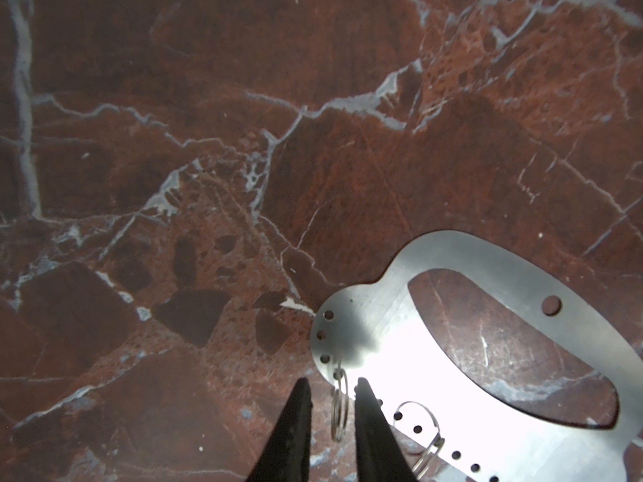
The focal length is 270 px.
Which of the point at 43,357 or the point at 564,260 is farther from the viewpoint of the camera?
the point at 43,357

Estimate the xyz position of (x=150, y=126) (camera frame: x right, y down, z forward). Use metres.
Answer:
(-0.065, -0.041, 0.107)

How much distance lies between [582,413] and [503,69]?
5.30 inches

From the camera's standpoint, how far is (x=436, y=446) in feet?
0.378

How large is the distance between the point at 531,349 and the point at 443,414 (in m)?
0.044

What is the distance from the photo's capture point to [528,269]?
0.340 feet

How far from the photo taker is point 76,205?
113 mm

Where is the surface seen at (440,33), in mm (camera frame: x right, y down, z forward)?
(43, -70, 95)

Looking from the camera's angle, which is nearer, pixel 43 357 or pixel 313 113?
pixel 313 113

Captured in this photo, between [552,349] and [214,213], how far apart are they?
14.6cm

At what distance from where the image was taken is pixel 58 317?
120mm

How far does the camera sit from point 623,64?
3.63 inches

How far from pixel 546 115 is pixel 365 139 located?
6.7 centimetres

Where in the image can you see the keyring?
(437, 442)

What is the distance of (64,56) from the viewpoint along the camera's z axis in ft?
0.346

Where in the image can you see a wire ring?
(340,407)

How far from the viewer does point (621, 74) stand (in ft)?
0.304

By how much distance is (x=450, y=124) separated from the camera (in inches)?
3.90
